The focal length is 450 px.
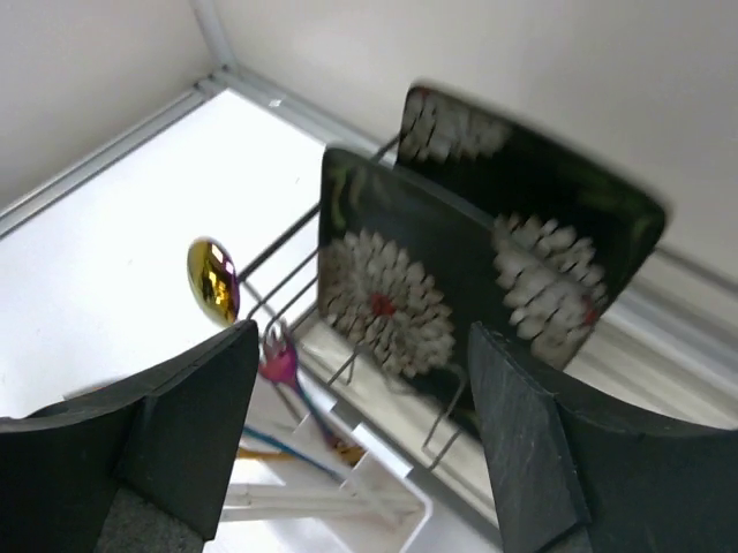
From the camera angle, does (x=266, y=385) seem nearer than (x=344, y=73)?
Yes

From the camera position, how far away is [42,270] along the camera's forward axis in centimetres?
52.8

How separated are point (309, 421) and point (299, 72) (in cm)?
51.0

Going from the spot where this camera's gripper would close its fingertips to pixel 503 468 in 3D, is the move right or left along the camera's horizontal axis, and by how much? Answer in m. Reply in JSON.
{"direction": "right", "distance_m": 0.036}

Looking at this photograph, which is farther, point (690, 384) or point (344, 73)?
point (344, 73)

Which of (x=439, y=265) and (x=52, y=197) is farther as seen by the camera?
(x=52, y=197)

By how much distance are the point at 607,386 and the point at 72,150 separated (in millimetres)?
752

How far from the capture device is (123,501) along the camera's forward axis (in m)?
0.073

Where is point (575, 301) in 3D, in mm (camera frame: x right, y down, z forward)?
(102, 14, 233)

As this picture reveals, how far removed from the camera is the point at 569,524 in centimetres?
7.1

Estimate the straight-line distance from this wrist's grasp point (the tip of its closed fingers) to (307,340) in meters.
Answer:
0.290

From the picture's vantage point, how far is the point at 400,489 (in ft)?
0.879

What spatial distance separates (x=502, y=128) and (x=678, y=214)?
19.3cm

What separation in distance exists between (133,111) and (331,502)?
66.9 cm

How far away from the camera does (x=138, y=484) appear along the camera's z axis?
7.7 cm

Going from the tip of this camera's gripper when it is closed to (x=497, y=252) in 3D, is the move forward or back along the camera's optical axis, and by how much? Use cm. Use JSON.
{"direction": "forward", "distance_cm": 11.1}

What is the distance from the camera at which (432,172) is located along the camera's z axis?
1.205 feet

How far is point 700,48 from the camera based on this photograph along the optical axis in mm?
293

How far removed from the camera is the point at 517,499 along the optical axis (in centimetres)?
9.7

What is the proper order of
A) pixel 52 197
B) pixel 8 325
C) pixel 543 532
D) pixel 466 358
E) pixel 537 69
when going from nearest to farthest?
pixel 543 532
pixel 466 358
pixel 537 69
pixel 8 325
pixel 52 197

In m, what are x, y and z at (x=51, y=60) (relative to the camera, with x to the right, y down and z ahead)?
(-0.421, -0.274, 0.575)

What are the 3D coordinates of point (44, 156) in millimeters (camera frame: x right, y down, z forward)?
(-470, -165, 628)

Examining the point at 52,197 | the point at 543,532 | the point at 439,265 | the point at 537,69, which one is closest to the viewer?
the point at 543,532

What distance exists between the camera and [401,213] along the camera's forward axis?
0.962 ft

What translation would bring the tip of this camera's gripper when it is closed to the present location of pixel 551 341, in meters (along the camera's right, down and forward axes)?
(0.107, 0.021, 0.114)

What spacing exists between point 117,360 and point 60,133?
374mm

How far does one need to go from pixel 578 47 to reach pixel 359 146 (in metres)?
0.324
